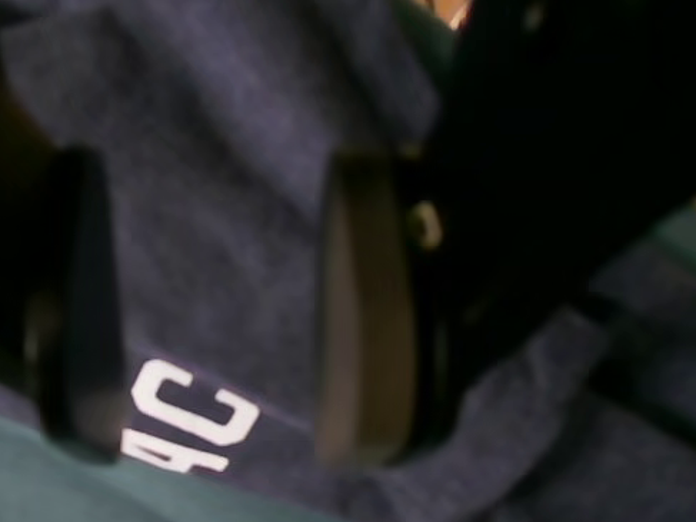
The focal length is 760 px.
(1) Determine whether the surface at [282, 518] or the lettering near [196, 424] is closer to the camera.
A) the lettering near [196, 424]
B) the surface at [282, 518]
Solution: A
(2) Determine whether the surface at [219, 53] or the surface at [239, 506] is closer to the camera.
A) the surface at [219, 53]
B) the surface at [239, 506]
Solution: A
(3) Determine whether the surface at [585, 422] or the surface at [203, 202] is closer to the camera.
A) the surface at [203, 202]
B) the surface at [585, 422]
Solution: A
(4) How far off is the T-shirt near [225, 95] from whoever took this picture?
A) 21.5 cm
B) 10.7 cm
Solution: A
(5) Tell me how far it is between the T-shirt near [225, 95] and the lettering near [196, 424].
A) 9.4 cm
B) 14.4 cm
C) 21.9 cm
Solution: A
